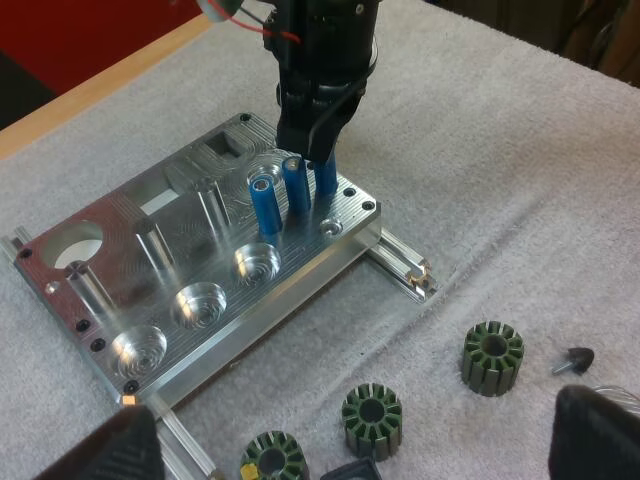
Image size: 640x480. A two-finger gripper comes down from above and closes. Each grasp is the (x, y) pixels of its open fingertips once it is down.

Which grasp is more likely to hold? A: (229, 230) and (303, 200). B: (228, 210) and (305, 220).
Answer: B

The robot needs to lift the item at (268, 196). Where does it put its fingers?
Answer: [[248, 214], [287, 209]]

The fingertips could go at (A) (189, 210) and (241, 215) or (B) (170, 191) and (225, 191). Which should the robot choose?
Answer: A

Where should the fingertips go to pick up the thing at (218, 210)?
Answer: [[191, 220], [238, 205]]

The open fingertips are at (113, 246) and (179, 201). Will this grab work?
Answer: No

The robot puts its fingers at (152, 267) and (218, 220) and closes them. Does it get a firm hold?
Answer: No

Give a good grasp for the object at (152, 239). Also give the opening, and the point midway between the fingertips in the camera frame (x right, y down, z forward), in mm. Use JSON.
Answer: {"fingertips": [[132, 263], [181, 241]], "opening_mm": 38, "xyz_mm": [-130, 1, 453]}

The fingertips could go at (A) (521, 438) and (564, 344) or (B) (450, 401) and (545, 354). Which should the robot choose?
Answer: B

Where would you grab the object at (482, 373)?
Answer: [[447, 353], [533, 378]]

